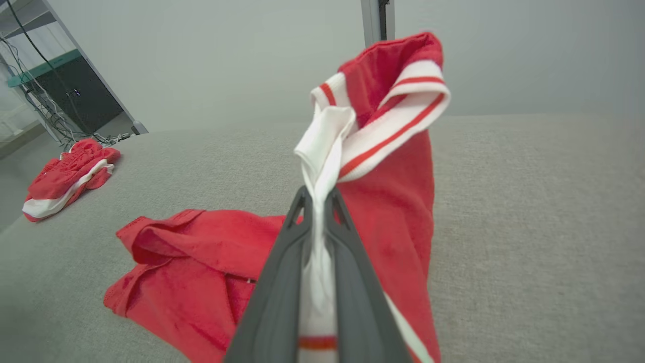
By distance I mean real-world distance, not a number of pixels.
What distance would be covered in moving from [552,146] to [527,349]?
0.227 metres

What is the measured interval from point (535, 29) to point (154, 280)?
713mm

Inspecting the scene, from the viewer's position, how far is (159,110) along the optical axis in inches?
36.40

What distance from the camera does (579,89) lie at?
491 mm

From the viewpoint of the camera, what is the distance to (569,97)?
0.507m

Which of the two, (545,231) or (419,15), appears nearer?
(545,231)

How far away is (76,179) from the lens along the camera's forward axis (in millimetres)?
396

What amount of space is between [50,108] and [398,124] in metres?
2.564

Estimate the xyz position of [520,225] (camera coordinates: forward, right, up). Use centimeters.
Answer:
(20.3, 16.8, -4.0)

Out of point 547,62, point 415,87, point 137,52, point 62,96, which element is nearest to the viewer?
point 415,87

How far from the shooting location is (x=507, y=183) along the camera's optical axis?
0.237 m

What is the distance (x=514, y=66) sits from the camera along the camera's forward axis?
0.502m

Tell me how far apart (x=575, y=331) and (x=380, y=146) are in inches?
7.13

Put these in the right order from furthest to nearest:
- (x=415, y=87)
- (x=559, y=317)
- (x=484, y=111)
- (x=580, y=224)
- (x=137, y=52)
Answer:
(x=137, y=52)
(x=484, y=111)
(x=580, y=224)
(x=559, y=317)
(x=415, y=87)

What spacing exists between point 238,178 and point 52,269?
0.252m

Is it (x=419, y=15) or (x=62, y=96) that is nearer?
(x=419, y=15)

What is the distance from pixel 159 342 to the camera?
0.197 meters

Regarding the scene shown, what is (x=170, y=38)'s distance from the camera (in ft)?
2.289

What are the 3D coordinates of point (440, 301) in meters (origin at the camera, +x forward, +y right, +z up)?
(0.173, 0.085, -0.089)

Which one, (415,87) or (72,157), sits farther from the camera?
(72,157)

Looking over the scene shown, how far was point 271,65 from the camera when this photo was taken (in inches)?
26.15

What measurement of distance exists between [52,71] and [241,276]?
2.361 metres

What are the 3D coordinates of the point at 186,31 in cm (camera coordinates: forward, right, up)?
(66.7, -37.2, 40.4)
